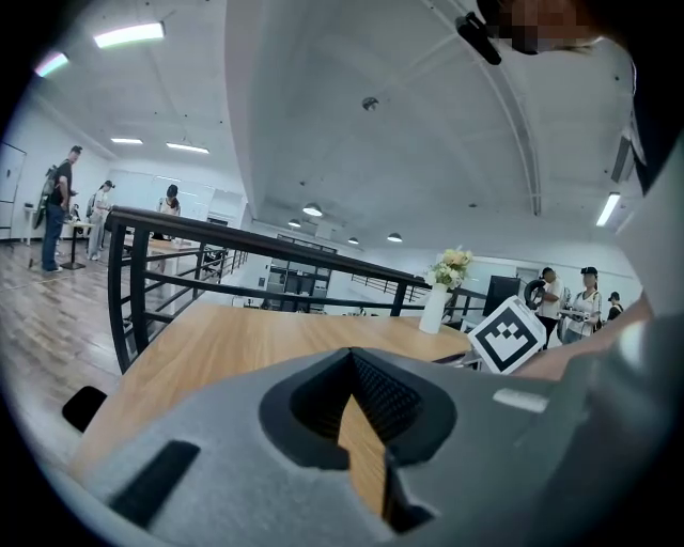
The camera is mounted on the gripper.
> What depth would a depth sensor at the camera report for point (364,161)? Measure in centimeters.
302 cm
> In terms of depth, which comes first from the camera: point (295,171) or point (328,190)?
Point (295,171)
> Are the camera and point (398,332) separated by more than 80 cm? True or false?
False
